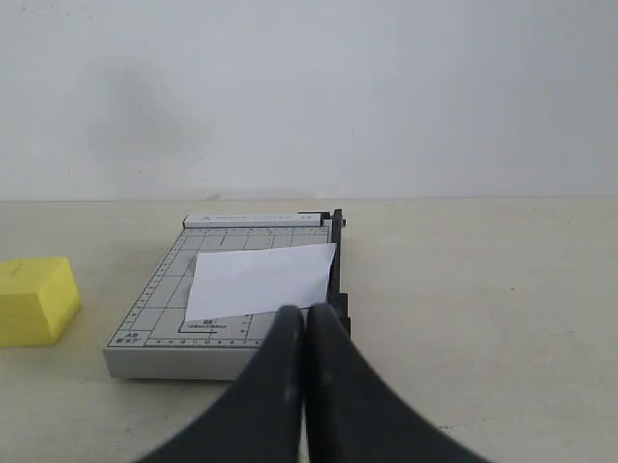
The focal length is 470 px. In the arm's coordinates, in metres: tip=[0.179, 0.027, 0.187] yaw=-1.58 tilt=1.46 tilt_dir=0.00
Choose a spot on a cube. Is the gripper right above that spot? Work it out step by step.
Cube: pixel (40, 294)
Spot straight below the gripper: below the picture
Error right in the picture ≈ -0.249 m
Error up in the picture ≈ 0.262 m
Picture right, in the arm's axes = (cos(yaw), sin(yaw)) = (cos(-1.58), sin(-1.58)) = (-0.009, -1.000)
Picture up, in the arm's axes = (-sin(yaw), cos(yaw)) = (1.000, -0.009)
Move = error right * picture right + error up * picture up = -0.249 * (-0.009, -1.000) + 0.262 * (1.000, -0.009) = (0.264, 0.247) m
Goal = tip + move = (0.179, 0.027) + (0.264, 0.247) = (0.443, 0.274) m
Length of the move = sqrt(0.264^2 + 0.247^2) = 0.362 m
Lined up (within 0.02 m)? 0.362 >= 0.02, so no
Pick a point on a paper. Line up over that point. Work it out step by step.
Paper: pixel (237, 284)
Spot straight below the gripper: below the picture
Error right in the picture ≈ -0.077 m
Error up in the picture ≈ 0.280 m
Picture right, in the arm's axes = (cos(yaw), sin(yaw)) = (cos(-1.58), sin(-1.58)) = (-0.009, -1.000)
Picture up, in the arm's axes = (-sin(yaw), cos(yaw)) = (1.000, -0.009)
Move = error right * picture right + error up * picture up = -0.077 * (-0.009, -1.000) + 0.280 * (1.000, -0.009) = (0.281, 0.074) m
Goal = tip + move = (0.179, 0.027) + (0.281, 0.074) = (0.460, 0.101) m
Length of the move = sqrt(0.281^2 + 0.074^2) = 0.291 m
Already lined up (within 0.02 m)? 0.291 >= 0.02, so no
